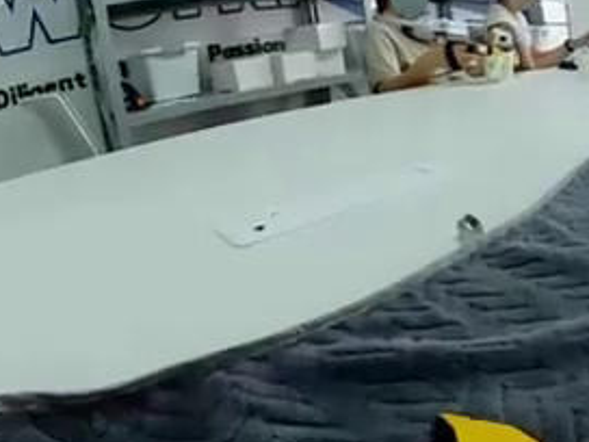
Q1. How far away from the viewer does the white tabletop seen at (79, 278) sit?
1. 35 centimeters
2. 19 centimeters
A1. 1

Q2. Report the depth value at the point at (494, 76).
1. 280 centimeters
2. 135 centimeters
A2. 2

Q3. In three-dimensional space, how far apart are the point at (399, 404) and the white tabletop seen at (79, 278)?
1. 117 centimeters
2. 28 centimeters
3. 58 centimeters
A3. 2

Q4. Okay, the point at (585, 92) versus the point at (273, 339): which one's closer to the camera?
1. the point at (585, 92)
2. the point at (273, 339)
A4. 2

